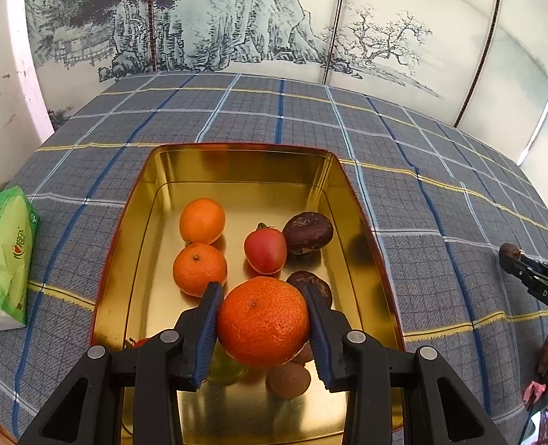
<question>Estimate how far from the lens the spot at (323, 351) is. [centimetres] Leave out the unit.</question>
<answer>7.2</answer>
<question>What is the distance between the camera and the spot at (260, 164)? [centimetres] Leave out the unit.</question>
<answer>24.1</answer>
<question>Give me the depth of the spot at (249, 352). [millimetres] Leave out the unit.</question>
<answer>83</answer>
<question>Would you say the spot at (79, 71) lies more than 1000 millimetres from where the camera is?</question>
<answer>no</answer>
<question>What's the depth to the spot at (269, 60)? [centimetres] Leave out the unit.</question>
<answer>58.4</answer>
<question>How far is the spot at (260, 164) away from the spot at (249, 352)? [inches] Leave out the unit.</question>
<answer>7.5</answer>
